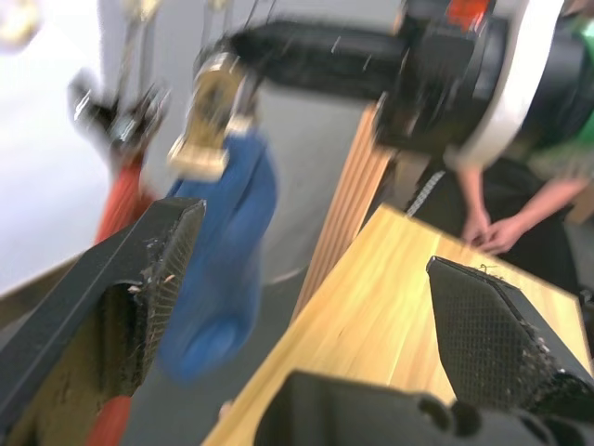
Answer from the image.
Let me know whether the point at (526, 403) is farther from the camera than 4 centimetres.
yes
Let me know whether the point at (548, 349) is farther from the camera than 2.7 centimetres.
yes
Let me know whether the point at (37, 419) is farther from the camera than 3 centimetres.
yes
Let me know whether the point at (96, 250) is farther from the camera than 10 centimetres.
no
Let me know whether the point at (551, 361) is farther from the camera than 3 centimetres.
yes
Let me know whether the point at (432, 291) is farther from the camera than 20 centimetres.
no
